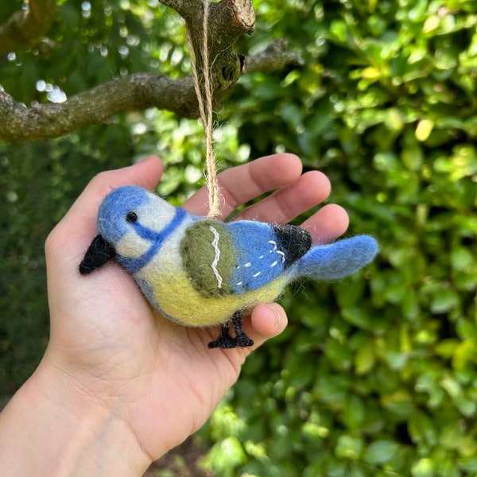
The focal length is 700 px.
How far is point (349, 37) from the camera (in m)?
0.463
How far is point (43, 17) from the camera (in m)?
0.441
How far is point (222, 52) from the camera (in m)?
0.326
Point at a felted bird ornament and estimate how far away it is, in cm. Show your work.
Location: (211, 260)
Edge pixels: (91, 243), (368, 262)
Size in the image = √((368 − 91)² + (262 − 243)²) = 278 px
Actual size ≈ 13.0 cm
Depth = focal length × actual size / size in the image = 700 × 13.0 / 278 = 32.7 cm
